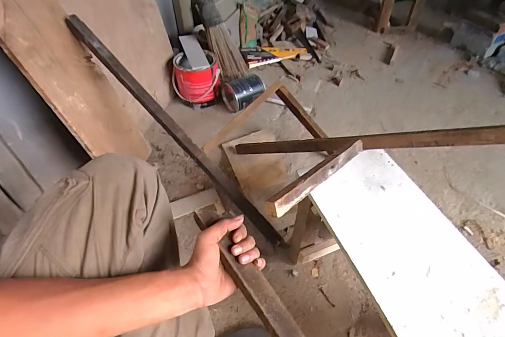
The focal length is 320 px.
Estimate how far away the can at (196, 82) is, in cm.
116.7
